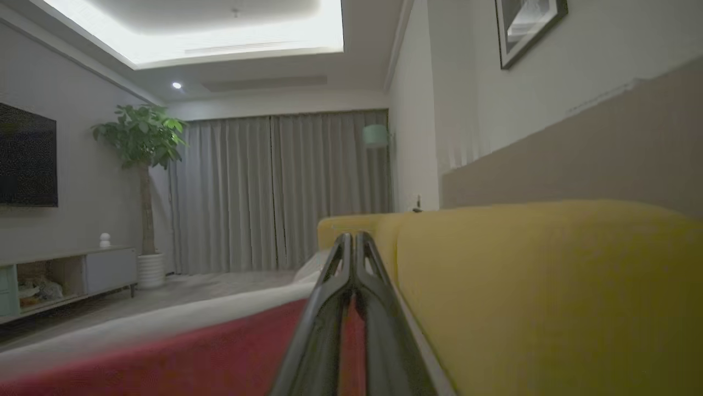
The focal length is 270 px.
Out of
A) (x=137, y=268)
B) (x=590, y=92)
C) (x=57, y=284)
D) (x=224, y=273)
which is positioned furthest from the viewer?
(x=224, y=273)

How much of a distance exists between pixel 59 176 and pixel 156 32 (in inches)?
65.22

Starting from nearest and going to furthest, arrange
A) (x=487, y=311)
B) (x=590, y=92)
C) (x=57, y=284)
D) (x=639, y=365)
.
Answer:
1. (x=639, y=365)
2. (x=487, y=311)
3. (x=590, y=92)
4. (x=57, y=284)

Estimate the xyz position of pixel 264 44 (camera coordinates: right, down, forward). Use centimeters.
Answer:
(-91.6, -184.8, 281.8)

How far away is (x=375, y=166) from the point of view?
3610 millimetres

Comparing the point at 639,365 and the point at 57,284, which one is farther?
the point at 57,284

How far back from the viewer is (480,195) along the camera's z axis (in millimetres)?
1165

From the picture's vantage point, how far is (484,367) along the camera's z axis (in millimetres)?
449

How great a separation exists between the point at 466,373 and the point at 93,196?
337.1 cm

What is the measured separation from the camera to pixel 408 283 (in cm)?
113.4

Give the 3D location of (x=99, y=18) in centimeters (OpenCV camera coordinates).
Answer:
(-234.5, -187.1, 235.6)

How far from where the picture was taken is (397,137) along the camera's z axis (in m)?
3.015

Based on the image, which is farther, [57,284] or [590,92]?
[57,284]

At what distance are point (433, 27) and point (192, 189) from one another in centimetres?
335.6

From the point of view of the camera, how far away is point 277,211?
3.585 meters

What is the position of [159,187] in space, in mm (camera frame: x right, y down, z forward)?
(-2443, -419, 3398)

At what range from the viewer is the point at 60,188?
7.214 feet

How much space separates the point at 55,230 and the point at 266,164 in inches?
83.94

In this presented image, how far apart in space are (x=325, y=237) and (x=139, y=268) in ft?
6.309

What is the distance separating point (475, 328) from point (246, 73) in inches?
140.00

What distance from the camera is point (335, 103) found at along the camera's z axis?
355.1 cm

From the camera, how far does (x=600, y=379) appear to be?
1.025 feet

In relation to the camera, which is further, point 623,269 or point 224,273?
point 224,273
